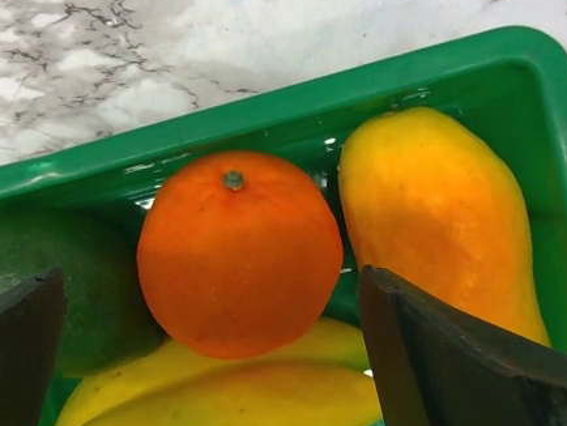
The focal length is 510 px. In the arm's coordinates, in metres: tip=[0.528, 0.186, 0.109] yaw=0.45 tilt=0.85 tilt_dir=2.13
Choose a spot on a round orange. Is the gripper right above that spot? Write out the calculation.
Round orange: pixel (239, 248)
Going straight down, the gripper lands at: (219, 276)
Offset right in the image ~ 0.006 m
Offset up in the image ~ 0.008 m
Image right, in the arm's axes = (cos(yaw), sin(yaw)) = (cos(0.45), sin(0.45)) = (0.900, 0.435)
Image up, in the arm's axes = (-sin(yaw), cos(yaw)) = (-0.435, 0.900)
Move = offset right * image right + offset up * image up = 0.006 * (0.900, 0.435) + 0.008 * (-0.435, 0.900) = (0.002, 0.010) m
New position = tip + move = (0.528, 0.186) + (0.002, 0.010) = (0.530, 0.196) m
Length of the move = sqrt(0.002**2 + 0.010**2) = 0.010 m
Lined up (within 0.02 m)? 0.010 < 0.02, so yes
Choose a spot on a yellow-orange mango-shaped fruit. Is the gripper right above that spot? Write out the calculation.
Yellow-orange mango-shaped fruit: pixel (434, 207)
Going straight down, the gripper lands at: (219, 276)
Offset right in the image ~ 0.069 m
Offset up in the image ~ 0.020 m
Image right, in the arm's axes = (cos(yaw), sin(yaw)) = (cos(0.45), sin(0.45)) = (0.900, 0.435)
Image up, in the arm's axes = (-sin(yaw), cos(yaw)) = (-0.435, 0.900)
Move = offset right * image right + offset up * image up = 0.069 * (0.900, 0.435) + 0.020 * (-0.435, 0.900) = (0.053, 0.048) m
New position = tip + move = (0.528, 0.186) + (0.053, 0.048) = (0.581, 0.234) m
Length of the move = sqrt(0.053**2 + 0.048**2) = 0.072 m
Lined up (within 0.02 m)? 0.072 >= 0.02, so no
